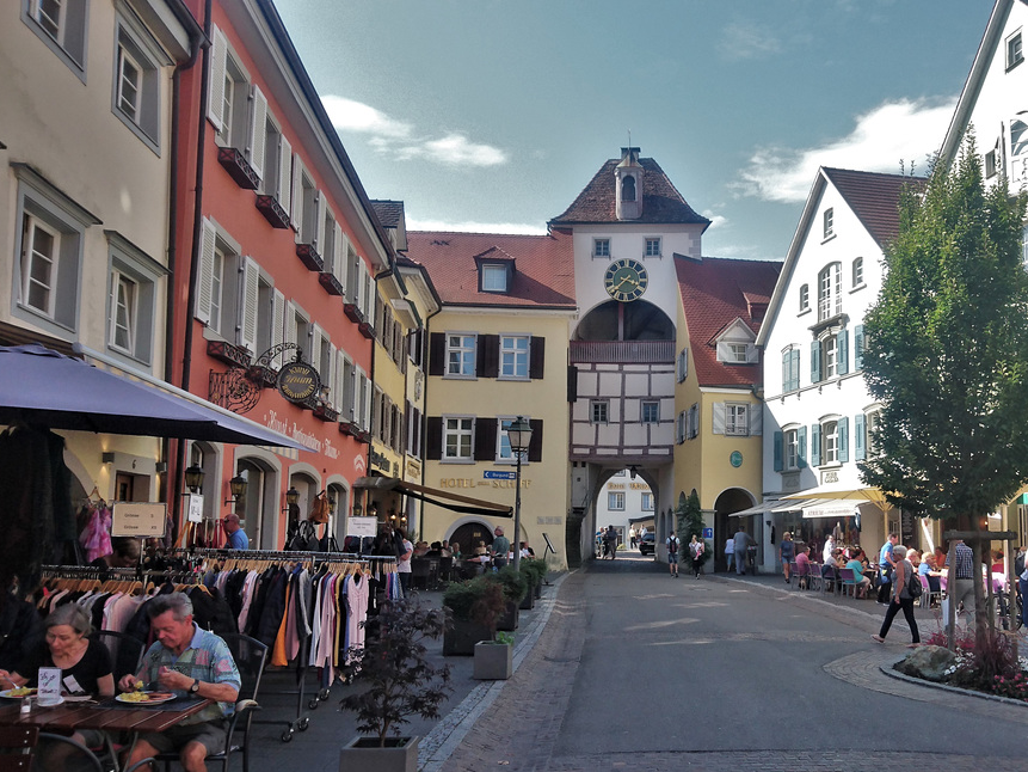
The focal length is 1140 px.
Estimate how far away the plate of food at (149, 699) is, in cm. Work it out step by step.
Endpoints: (115, 696), (173, 699)
True size ≈ 29.8 cm
Size in pixels = √((173 - 115)² + (699 - 696)²) = 58 px
Distance from the camera = focal length × true size / size in pixels = 1140 × 29.8 / 58 = 585.7 cm
